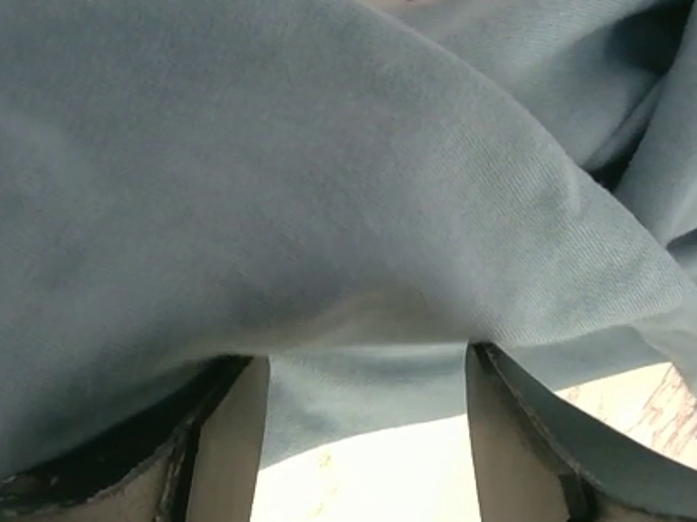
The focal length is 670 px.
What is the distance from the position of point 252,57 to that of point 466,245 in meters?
0.05

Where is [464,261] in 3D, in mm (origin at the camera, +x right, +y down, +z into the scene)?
(21, 0, 119)

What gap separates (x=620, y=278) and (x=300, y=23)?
0.08 m

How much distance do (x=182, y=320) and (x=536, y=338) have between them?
0.07 m

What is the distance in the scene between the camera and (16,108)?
3.72 inches

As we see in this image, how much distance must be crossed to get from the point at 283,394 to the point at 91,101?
0.09 m

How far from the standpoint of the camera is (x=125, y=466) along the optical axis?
0.08m

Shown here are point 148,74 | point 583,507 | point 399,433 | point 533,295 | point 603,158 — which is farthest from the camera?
point 399,433

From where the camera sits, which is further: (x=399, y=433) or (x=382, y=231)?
(x=399, y=433)

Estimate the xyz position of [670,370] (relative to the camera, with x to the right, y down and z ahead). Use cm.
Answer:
(15.2, 5.2, 31.0)

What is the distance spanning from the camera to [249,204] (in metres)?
0.10

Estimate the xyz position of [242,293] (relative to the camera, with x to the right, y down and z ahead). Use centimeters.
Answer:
(-1.7, 0.5, 11.1)

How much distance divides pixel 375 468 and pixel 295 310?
0.374 feet

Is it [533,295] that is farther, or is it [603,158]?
[603,158]

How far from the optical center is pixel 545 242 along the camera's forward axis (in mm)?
125

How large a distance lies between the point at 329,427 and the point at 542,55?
106 millimetres

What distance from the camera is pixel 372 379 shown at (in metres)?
0.17

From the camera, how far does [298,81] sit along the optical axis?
102mm

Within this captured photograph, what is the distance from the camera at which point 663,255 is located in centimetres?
13.9

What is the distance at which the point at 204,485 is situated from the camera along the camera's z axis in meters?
0.10

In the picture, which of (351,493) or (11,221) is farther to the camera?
(351,493)

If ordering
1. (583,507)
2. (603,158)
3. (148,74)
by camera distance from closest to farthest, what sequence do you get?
(583,507) → (148,74) → (603,158)

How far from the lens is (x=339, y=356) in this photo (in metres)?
0.16
